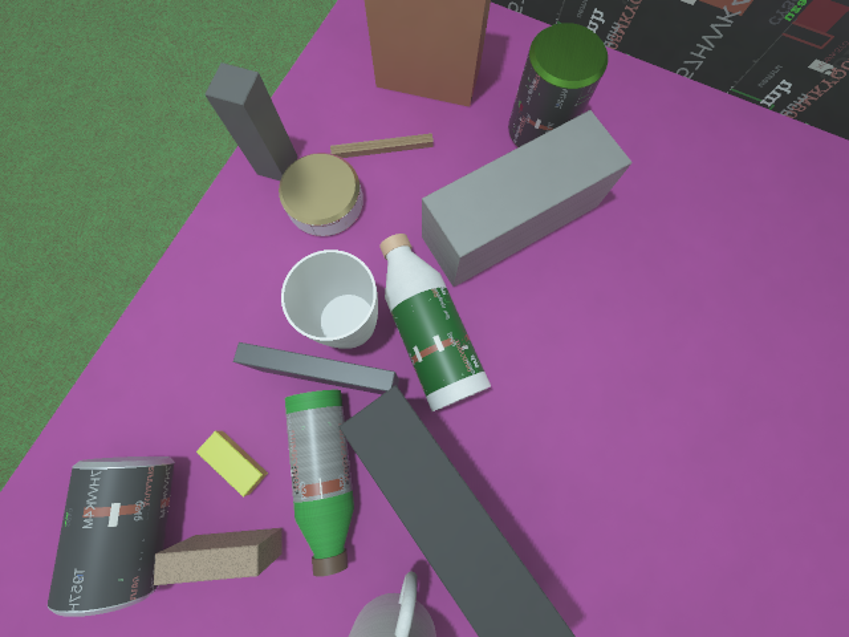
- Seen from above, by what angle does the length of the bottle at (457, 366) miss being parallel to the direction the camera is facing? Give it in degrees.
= 24
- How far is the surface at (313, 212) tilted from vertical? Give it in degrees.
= 88
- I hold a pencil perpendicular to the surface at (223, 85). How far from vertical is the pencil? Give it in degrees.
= 0
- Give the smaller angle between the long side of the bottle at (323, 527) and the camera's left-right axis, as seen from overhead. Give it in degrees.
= 81
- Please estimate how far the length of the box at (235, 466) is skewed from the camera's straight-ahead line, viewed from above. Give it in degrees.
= 52
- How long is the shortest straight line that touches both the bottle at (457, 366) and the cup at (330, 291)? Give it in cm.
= 1.0
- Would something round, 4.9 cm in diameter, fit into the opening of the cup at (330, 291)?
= yes
